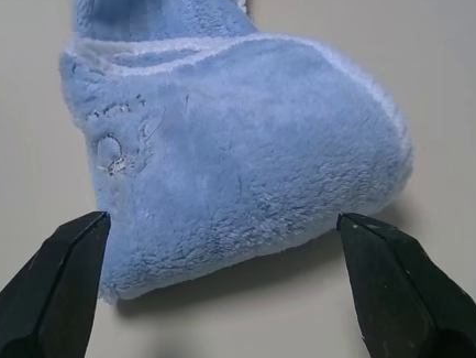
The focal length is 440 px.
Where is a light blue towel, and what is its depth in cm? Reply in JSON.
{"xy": [232, 136], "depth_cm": 11.2}
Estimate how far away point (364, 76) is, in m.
0.121
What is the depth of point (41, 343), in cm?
7.5
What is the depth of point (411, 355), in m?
0.079
